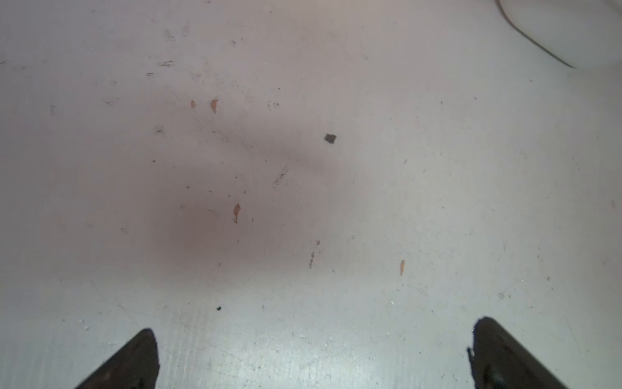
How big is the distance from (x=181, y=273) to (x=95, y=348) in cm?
5.3

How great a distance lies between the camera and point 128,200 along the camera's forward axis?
148 millimetres

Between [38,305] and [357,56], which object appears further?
[357,56]

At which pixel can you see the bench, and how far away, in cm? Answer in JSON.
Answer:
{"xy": [64, 161], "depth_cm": 13.9}

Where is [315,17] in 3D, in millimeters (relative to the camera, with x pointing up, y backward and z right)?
(117, -195, 2)

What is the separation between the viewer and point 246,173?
17.1 centimetres

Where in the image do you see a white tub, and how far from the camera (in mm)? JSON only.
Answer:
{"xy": [562, 23], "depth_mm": 235}

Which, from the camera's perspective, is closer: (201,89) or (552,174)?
(201,89)

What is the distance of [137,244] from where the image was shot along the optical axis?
0.15 meters

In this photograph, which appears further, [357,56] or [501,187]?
[501,187]

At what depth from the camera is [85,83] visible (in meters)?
0.14

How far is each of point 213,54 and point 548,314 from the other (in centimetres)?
32.3

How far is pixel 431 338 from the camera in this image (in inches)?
8.19

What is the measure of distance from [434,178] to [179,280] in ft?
0.62

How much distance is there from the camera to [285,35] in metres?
0.19

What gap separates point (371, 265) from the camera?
196mm

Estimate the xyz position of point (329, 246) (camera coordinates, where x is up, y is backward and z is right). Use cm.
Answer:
(-3.2, -18.6, 1.1)

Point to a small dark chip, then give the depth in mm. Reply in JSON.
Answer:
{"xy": [329, 139], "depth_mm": 192}

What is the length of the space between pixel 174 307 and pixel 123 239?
0.04 meters

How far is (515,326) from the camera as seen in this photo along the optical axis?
0.770 ft
